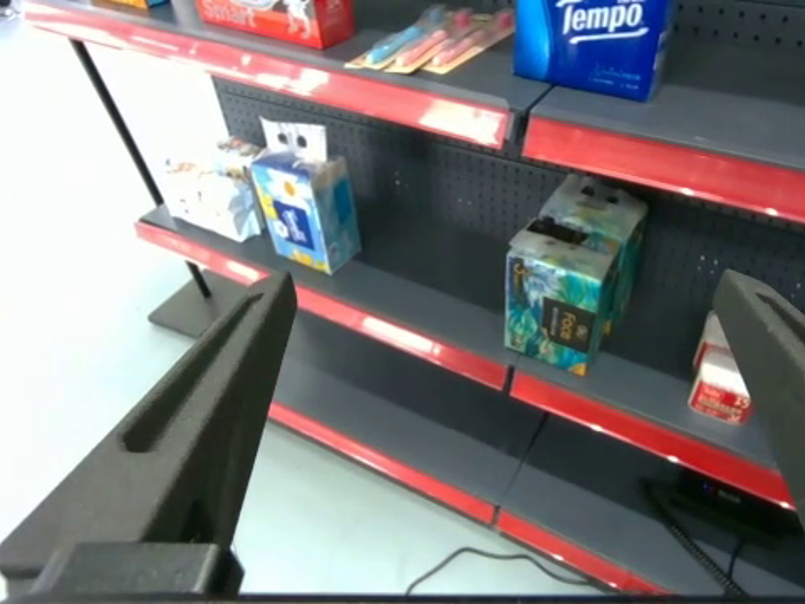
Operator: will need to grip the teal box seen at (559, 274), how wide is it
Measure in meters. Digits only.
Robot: 0.134
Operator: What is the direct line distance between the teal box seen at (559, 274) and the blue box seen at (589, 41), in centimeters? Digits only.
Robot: 26.7
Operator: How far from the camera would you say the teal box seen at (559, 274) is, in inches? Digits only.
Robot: 27.3
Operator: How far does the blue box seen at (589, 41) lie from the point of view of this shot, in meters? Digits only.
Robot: 0.555
